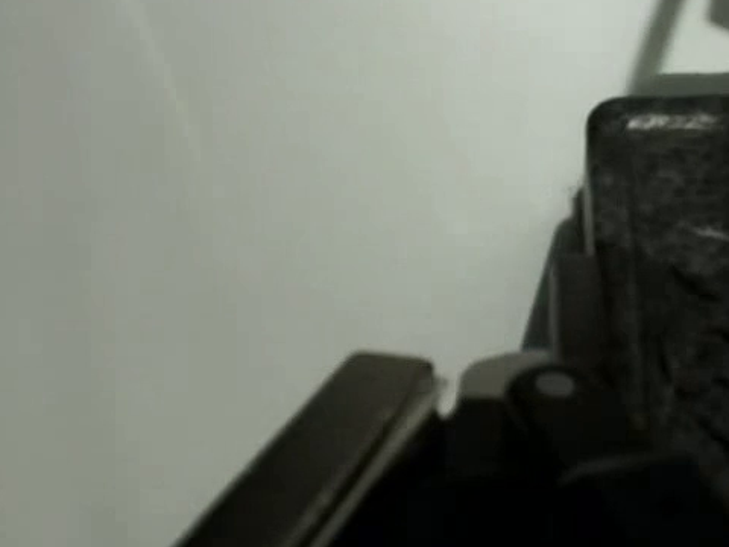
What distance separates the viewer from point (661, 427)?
0.146 meters

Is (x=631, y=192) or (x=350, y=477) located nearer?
(x=350, y=477)

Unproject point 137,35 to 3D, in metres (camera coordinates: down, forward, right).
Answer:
(-0.062, 0.302, -0.057)

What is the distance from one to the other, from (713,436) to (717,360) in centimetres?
1.1

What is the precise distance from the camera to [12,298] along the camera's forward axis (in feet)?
0.916

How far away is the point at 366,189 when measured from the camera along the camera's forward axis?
269 mm

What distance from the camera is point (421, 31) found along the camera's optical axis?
28.3cm

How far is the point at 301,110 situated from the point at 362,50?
22 mm

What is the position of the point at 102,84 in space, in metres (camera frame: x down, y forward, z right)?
(-0.048, 0.298, -0.065)

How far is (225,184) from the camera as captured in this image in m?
0.278

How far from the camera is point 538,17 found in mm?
275

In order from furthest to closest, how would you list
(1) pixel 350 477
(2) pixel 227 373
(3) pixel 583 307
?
(2) pixel 227 373, (3) pixel 583 307, (1) pixel 350 477

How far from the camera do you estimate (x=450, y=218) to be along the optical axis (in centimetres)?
26.0

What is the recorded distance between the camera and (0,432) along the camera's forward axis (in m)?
0.265

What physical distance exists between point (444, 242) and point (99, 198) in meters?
0.085

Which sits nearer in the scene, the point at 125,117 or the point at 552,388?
the point at 552,388

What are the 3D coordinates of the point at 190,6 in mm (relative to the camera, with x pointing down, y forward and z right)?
(-70, 303, -44)

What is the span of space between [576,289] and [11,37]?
0.213m

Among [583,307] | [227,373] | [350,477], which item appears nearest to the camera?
[350,477]

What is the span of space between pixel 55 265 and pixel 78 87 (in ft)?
0.163

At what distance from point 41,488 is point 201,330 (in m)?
0.046

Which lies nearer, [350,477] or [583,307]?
[350,477]

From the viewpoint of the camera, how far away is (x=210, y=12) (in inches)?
11.83
